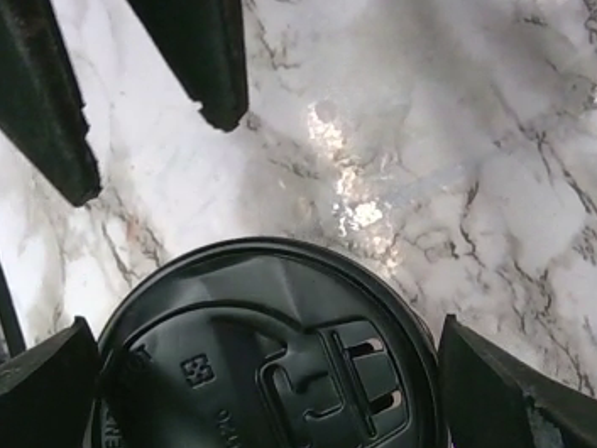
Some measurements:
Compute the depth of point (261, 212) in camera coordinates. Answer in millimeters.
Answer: 285 mm.
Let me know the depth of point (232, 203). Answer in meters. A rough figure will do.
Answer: 0.29 m.
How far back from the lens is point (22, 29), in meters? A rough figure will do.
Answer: 0.11 m.
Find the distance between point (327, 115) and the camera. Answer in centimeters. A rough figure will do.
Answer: 27 cm.
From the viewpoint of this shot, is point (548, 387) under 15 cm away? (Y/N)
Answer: Y.
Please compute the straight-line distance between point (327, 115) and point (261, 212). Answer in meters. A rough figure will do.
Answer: 0.05 m.
